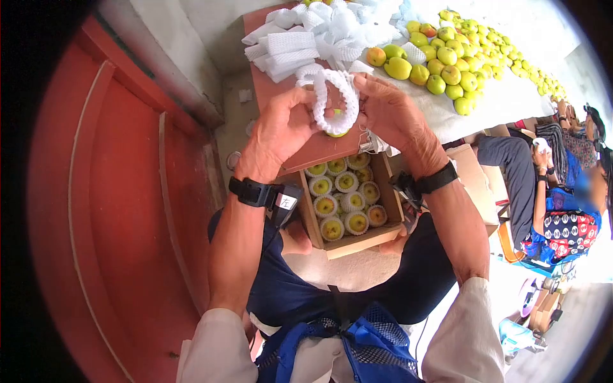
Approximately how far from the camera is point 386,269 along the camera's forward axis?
813 millimetres

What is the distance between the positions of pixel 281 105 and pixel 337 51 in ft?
1.12

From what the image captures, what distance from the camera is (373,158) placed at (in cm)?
71.0

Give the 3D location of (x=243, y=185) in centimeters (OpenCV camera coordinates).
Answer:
(-11.2, -1.6, 25.1)

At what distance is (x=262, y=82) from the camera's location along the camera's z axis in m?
0.45

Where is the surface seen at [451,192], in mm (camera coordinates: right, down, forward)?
(188, -8, 249)

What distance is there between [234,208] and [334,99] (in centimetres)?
21.1

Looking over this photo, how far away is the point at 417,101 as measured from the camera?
1.496ft

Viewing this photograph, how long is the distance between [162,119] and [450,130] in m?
0.87

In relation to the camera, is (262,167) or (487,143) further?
(487,143)

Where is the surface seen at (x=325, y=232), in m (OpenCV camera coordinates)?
(0.002, 0.115, 0.646)

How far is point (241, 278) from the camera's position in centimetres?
27.8

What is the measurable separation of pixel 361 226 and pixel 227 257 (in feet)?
1.58

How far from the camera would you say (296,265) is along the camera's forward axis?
2.663ft

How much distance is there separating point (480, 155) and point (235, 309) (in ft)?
3.22

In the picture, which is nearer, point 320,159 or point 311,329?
point 311,329

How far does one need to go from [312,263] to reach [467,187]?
791mm

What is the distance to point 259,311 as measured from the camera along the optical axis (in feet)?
1.24

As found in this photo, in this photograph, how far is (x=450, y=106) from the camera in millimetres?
462

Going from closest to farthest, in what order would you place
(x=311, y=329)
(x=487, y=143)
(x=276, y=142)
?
(x=276, y=142), (x=311, y=329), (x=487, y=143)

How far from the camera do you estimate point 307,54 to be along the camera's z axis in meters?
0.41

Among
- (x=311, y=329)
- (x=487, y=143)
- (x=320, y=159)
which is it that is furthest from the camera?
(x=487, y=143)
